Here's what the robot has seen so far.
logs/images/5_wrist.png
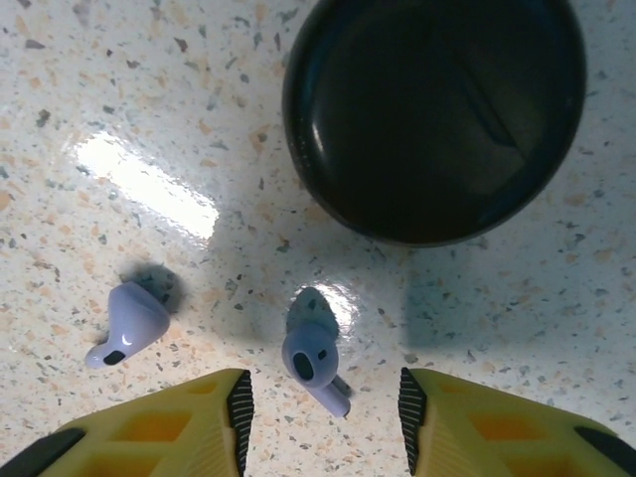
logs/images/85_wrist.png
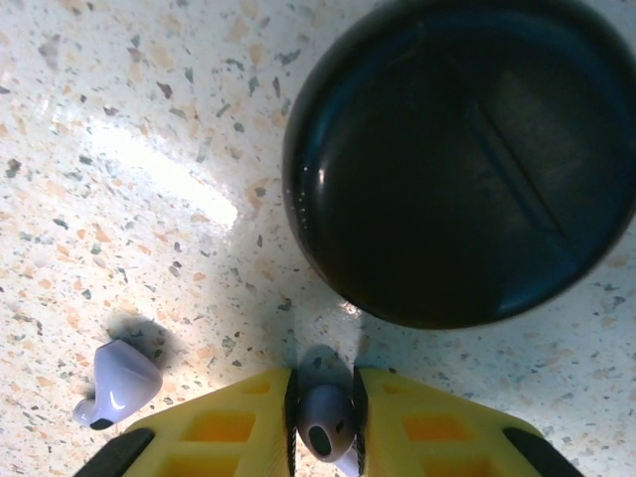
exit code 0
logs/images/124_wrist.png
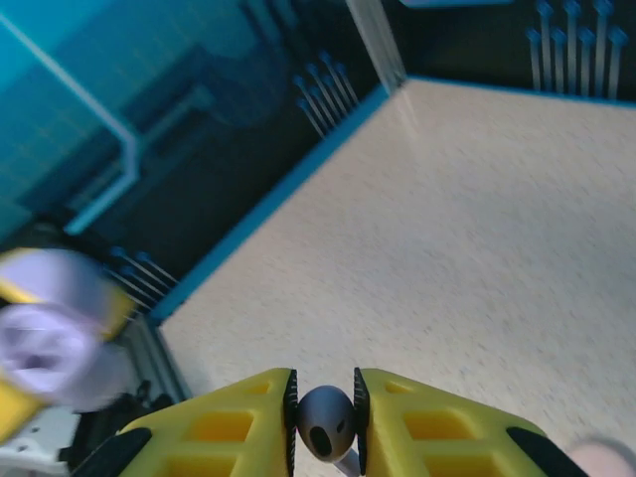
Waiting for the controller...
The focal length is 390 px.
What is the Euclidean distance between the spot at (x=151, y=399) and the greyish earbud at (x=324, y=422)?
The Euclidean distance from the spot at (x=151, y=399) to the greyish earbud at (x=324, y=422) measures 61 cm.
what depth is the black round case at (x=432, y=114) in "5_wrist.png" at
The range from the camera to the black round case at (x=432, y=114) in "5_wrist.png" is 6 cm.
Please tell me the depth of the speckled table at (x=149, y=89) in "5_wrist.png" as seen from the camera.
The estimated depth of the speckled table at (x=149, y=89) in "5_wrist.png" from the camera is 8 cm.
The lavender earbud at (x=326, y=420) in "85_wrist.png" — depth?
Relative to the camera, the lavender earbud at (x=326, y=420) in "85_wrist.png" sits at a depth of 8 cm.
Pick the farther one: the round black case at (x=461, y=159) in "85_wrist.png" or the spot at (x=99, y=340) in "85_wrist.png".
As for the round black case at (x=461, y=159) in "85_wrist.png" and the spot at (x=99, y=340) in "85_wrist.png", the farther away is the spot at (x=99, y=340) in "85_wrist.png".
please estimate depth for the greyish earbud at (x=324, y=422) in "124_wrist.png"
The greyish earbud at (x=324, y=422) in "124_wrist.png" sits 8 cm from the camera.
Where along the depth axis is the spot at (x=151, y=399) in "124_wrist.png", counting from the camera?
Looking through the camera, the spot at (x=151, y=399) in "124_wrist.png" is about 60 cm away.
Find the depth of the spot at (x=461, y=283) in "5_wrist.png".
The depth of the spot at (x=461, y=283) in "5_wrist.png" is 9 cm.
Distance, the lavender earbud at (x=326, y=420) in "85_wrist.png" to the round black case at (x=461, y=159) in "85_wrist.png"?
The straight-line distance between the lavender earbud at (x=326, y=420) in "85_wrist.png" and the round black case at (x=461, y=159) in "85_wrist.png" is 6 cm.
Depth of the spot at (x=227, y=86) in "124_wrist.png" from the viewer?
Along the camera's viewing axis, the spot at (x=227, y=86) in "124_wrist.png" is 69 cm out.
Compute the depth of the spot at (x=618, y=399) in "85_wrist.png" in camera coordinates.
The distance from the camera to the spot at (x=618, y=399) in "85_wrist.png" is 9 cm.
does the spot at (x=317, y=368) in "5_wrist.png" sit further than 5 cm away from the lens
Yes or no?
yes
